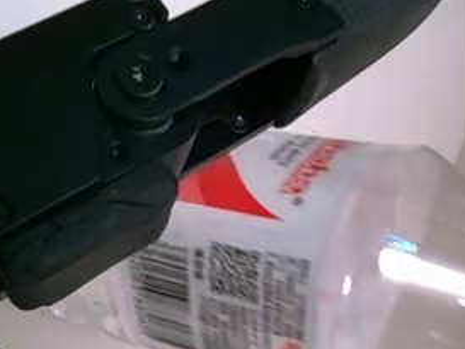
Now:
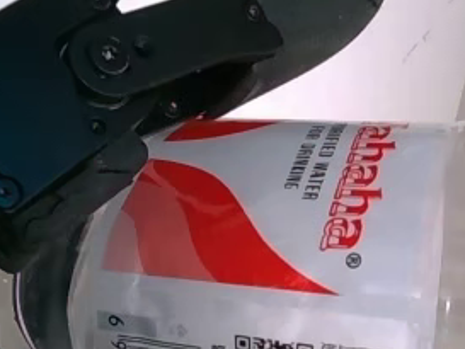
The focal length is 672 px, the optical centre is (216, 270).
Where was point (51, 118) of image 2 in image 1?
moved
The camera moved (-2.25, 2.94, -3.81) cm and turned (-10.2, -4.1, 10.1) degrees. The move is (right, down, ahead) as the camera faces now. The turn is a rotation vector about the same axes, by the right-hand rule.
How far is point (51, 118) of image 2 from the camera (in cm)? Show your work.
Same point in image 1: it moved, so can't triangulate
Depth by eye ≈ 7.9 cm
